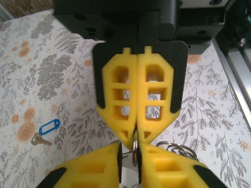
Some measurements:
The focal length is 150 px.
<question>What's the straight-line gap from fingertip to the keys at (x=46, y=130), in centimeters?</question>
<answer>~29.4 centimeters</answer>
